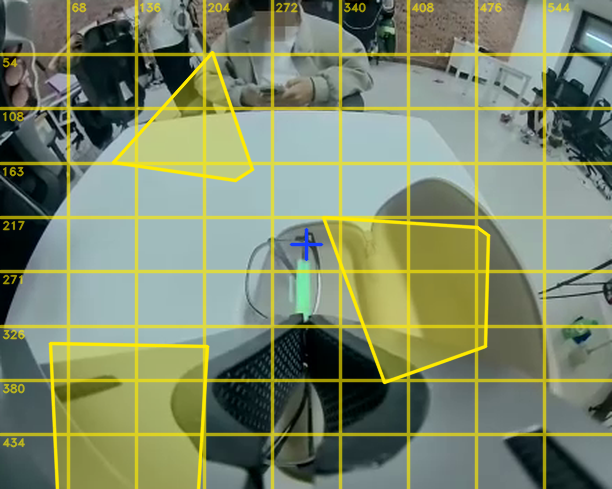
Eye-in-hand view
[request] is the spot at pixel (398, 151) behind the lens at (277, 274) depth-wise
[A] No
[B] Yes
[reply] B
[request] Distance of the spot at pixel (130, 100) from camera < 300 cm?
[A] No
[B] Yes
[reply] B
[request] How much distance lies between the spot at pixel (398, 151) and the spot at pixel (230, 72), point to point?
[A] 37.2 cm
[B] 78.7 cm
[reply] B
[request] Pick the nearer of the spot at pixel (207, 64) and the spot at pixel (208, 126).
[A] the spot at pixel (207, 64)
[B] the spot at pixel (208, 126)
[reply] B
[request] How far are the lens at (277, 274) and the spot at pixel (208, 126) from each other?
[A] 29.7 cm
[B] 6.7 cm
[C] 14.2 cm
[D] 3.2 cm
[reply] A
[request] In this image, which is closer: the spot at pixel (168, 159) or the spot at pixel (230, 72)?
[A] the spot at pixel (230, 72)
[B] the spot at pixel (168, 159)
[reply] B
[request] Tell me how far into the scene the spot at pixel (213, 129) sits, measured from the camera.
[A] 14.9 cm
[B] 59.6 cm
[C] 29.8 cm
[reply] C
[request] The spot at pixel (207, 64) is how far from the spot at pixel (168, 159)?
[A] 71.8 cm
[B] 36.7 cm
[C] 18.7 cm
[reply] A
